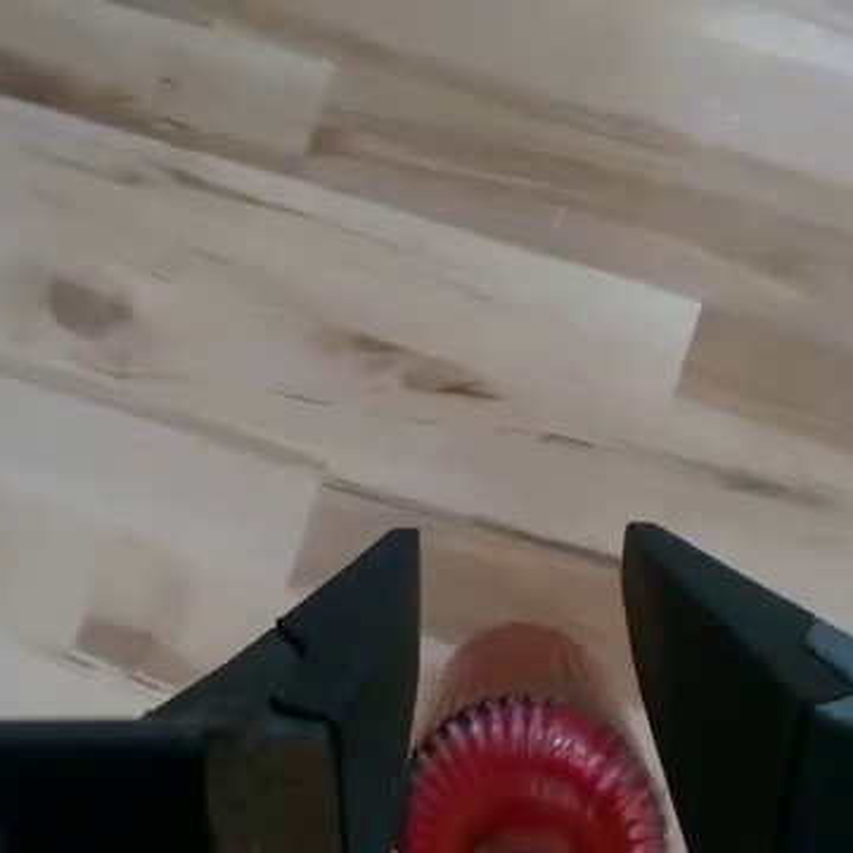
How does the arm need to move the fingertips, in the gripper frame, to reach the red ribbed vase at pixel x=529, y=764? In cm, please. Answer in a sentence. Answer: From the current fingertip position, the red ribbed vase at pixel x=529, y=764 is reached by moving 0.5 centimetres to the right, 6.3 centimetres down and 2.6 centimetres forward.
